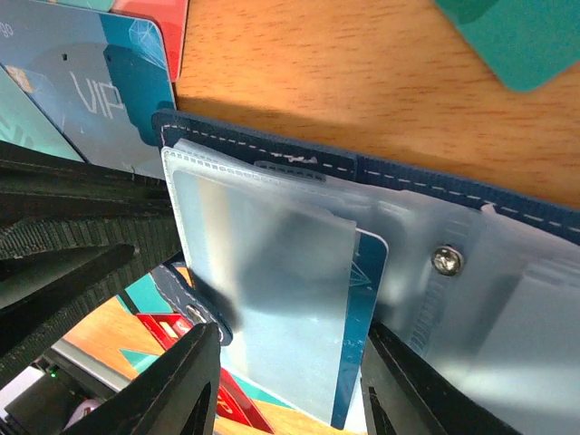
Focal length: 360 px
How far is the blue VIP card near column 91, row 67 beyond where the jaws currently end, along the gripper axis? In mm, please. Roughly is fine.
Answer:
36 mm.
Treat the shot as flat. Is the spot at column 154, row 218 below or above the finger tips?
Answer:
Above.
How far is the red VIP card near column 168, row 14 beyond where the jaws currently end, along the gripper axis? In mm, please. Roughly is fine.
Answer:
17 mm.
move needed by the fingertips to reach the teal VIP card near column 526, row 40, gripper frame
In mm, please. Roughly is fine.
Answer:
Right 33 mm, up 72 mm, back 16 mm.
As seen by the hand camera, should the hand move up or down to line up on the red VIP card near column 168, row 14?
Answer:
Up.
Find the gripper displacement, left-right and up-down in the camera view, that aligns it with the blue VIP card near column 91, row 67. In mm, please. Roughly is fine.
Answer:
Left 56 mm, up 66 mm.
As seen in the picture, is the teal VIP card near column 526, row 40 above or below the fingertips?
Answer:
Above.
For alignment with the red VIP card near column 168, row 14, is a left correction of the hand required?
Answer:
Yes.
